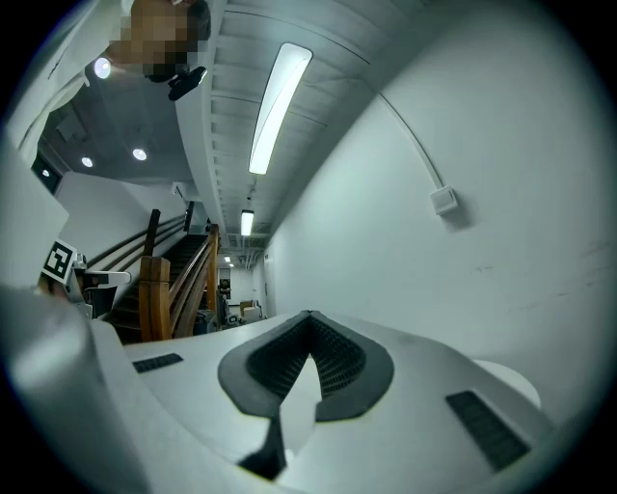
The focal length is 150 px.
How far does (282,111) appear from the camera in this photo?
2.768 feet

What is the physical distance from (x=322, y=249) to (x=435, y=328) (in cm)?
101.0

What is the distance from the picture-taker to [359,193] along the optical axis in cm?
91.3

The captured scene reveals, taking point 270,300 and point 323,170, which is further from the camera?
point 270,300

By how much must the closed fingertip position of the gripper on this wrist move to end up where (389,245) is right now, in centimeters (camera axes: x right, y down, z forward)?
(41.0, -3.1, 59.4)

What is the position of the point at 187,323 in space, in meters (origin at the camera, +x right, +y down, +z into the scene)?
(-1.411, 0.935, 1.217)

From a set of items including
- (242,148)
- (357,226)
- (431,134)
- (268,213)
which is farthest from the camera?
(268,213)

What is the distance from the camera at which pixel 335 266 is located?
3.728 ft

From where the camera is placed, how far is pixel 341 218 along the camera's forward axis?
3.550ft

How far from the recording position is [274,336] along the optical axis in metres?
0.07

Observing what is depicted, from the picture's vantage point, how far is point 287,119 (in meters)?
1.22

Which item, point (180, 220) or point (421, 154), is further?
point (180, 220)

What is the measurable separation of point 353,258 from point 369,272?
16.7cm

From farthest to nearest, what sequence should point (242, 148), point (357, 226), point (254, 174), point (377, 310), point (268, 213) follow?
point (268, 213) → point (254, 174) → point (242, 148) → point (357, 226) → point (377, 310)

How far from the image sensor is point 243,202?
2.62m

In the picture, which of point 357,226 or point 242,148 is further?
point 242,148

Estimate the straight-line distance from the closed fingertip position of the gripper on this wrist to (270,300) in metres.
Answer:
3.58

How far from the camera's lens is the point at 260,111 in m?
0.82

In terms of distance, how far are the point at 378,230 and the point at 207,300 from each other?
10.066 feet

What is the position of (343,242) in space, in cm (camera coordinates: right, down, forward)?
(23.3, 1.0, 105.2)

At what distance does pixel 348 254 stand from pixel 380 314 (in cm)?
43.8

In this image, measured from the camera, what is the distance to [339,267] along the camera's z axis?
108.0cm

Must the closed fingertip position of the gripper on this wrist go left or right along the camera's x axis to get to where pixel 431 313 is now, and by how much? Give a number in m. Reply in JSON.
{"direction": "right", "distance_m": 0.510}

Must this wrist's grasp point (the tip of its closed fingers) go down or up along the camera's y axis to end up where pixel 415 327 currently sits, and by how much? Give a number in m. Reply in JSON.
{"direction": "down", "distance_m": 0.343}

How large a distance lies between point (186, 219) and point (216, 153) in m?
3.96

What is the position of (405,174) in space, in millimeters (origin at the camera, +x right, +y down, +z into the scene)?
(462, -333, 612)

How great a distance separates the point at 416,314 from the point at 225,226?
12.632 feet
